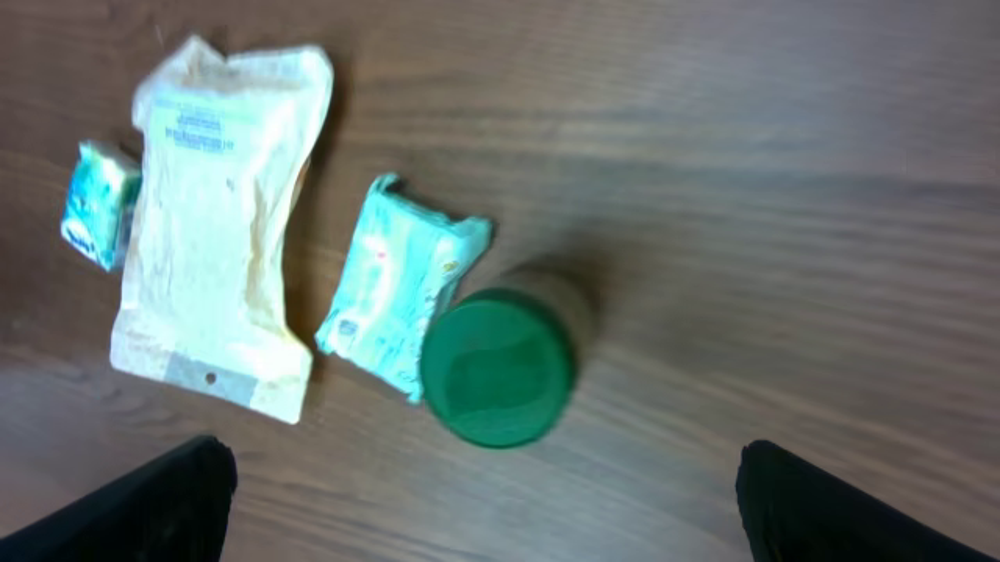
Can you tell how far the teal packet at column 414, row 250 is from the camera? 268 mm.
Forward gap along the approach axis between gripper tips and the green lid? 101 mm.
left or right of the gripper, the teal packet at column 414, row 250? Left.
